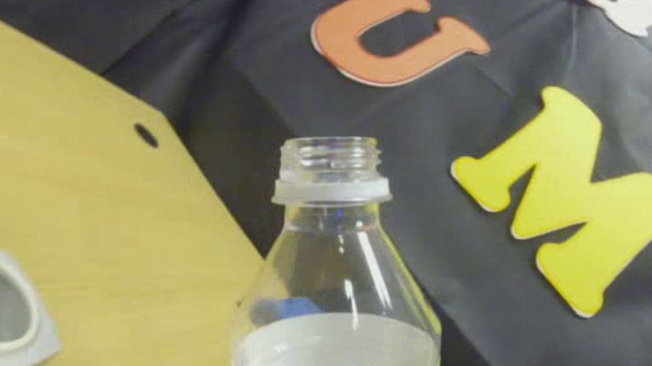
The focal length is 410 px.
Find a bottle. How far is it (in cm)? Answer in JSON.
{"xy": [334, 327], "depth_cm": 9.9}
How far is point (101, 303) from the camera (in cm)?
28.1
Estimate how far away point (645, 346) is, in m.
0.517
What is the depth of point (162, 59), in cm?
88.4
